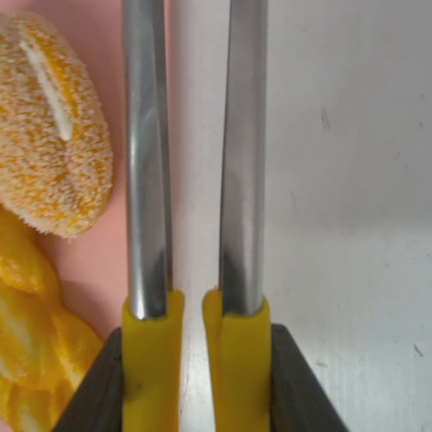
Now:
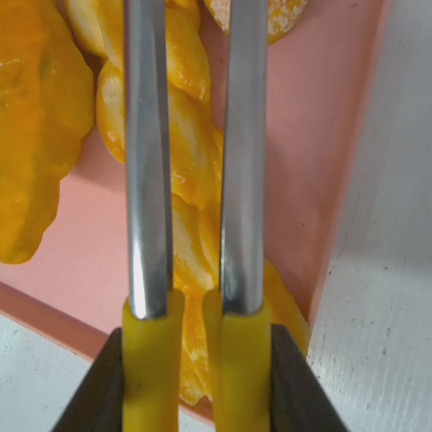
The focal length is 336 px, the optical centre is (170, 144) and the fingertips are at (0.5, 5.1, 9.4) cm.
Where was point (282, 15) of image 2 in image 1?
[80, 220]
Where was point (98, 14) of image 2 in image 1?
out of view
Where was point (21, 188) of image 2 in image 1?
out of view
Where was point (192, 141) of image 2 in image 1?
[27, 340]
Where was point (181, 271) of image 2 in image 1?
out of view
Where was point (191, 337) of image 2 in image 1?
out of view
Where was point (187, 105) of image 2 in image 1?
[20, 304]
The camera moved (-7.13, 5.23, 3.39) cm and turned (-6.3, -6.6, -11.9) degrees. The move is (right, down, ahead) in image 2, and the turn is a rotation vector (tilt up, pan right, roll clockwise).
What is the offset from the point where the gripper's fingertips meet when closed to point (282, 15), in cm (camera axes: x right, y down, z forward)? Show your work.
Match in image 1: (80, 220)
Lens distortion: small
Without the rotation = (80, 220) rotated by (6.3, 6.6, 11.9) degrees = (112, 165)
Disparity in x = 112 - 282 = -170 px
Pixels from centre = 112 - 170 = -58 px
Depth = (focal length × move right - pixels from centre × move ahead) / disparity = (336 × (-7.13) - (-58) × 3.39) / (-170) = (-2395.68 - (-196.62)) / (-170) = -2199.06 / (-170) = 12.9 cm
Right of the camera ≈ 4.3 cm
Down from the camera ≈ -4.6 cm
From the fingertips = (right, down, depth) - fingertips = (4.3, -4.6, 12.9) - (0.5, 5.1, 9.4) = (3.8, -9.7, 3.5) cm
Between the fingers? no
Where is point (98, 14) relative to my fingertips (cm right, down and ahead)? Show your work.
Match in image 1: out of view, so can't triangulate
Estimated depth ≈ 14.9 cm
Right of the camera ≈ -3.2 cm
Down from the camera ≈ -5.4 cm
From the fingertips = (right, down, depth) - fingertips = (-3.2, -5.4, 14.9) - (0.5, 5.1, 9.4) = (-3.7, -10.5, 5.5) cm
Between the fingers? no
